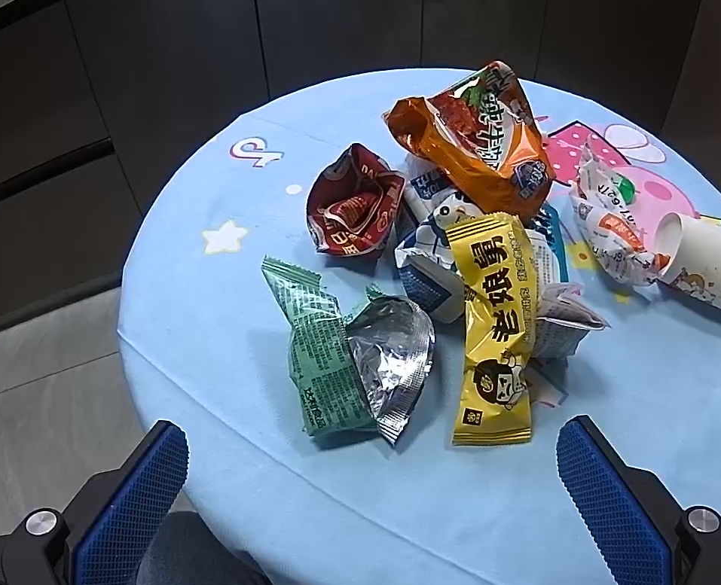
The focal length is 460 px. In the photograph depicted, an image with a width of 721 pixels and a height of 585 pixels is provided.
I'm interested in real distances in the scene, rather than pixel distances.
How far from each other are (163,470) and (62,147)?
913 millimetres

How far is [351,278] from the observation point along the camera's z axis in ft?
1.019

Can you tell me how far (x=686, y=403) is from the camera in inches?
9.12

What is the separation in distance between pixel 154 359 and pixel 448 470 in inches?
7.42

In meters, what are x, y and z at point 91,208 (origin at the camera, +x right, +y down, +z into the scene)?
(-0.587, -0.183, 0.878)

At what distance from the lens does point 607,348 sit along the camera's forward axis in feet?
0.866

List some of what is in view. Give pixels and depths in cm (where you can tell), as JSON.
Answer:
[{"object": "orange bag", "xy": [475, 141]}, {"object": "red bag", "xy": [355, 212], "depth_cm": 32.2}, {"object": "yellow packet", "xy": [494, 329], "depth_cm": 22.9}, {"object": "green wrapper", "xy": [322, 355], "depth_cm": 22.0}, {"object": "round table", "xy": [253, 472], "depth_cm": 22.4}]

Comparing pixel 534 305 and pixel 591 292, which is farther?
pixel 591 292

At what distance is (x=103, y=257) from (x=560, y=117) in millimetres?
990

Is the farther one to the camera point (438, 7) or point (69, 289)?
point (69, 289)

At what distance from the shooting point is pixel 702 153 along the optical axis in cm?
121.8

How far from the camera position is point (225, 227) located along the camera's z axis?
349 mm

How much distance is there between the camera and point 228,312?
0.965 feet

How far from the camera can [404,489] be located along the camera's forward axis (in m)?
0.216

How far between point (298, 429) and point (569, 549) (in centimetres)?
15.6

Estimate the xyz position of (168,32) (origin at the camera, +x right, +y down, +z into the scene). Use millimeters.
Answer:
(-347, -465, 685)

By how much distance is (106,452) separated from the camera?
0.809 meters
